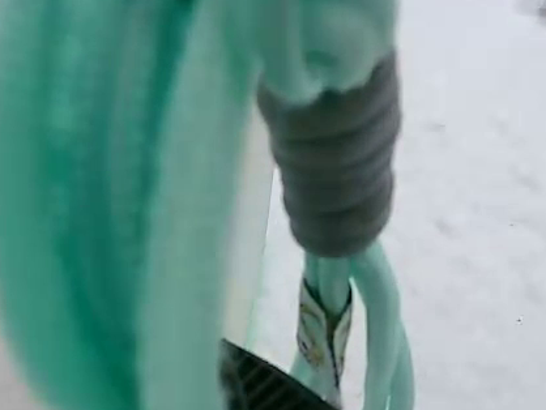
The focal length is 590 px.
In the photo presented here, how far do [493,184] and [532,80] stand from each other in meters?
0.055

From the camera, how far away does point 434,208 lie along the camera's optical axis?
0.247m

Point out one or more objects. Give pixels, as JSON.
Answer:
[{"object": "teal pouch", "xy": [93, 183]}]

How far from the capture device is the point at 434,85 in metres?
0.271

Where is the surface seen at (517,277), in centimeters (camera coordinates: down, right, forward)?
(2.8, 9.3, 23.5)

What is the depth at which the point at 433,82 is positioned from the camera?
0.893 ft

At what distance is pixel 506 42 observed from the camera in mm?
281

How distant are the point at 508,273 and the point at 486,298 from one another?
0.045 feet

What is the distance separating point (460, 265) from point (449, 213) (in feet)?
0.073

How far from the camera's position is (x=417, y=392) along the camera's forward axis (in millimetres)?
216

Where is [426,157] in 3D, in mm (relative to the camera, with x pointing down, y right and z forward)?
(-20, 64, 257)

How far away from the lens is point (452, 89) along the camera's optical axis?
27.1 centimetres

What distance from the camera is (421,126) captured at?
0.263m

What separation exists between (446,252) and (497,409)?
6.0 centimetres

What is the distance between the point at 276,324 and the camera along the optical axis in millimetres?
226
